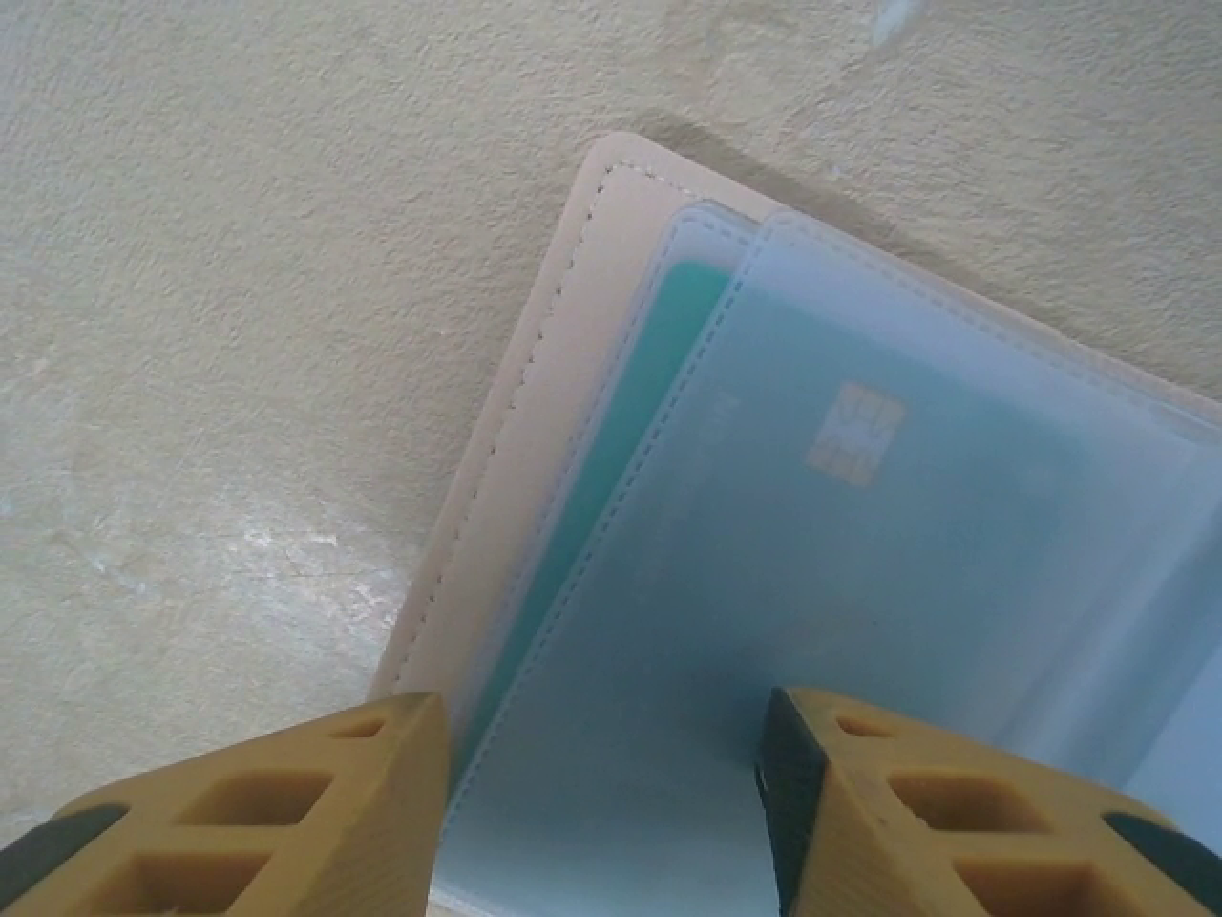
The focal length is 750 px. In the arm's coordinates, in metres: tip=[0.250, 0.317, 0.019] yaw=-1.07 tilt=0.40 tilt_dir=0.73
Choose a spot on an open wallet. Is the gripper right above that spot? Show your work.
Open wallet: pixel (506, 457)
Where the gripper would land: (613, 717)
Error right in the picture ≈ -0.014 m
Error up in the picture ≈ 0.034 m
Picture right, in the arm's axes = (cos(yaw), sin(yaw)) = (cos(-1.07), sin(-1.07)) = (0.480, -0.877)
Picture up, in the arm's axes = (-sin(yaw), cos(yaw)) = (0.877, 0.480)
Move = error right × picture right + error up × picture up = -0.014 × (0.480, -0.877) + 0.034 × (0.877, 0.480) = (0.023, 0.029) m
Goal = tip + move = (0.250, 0.317) + (0.023, 0.029) = (0.273, 0.346) m
Length of the move = √(0.023² + 0.029²) = 0.037 m
Lined up (within 0.02 m)? 0.037 ≥ 0.02, so no
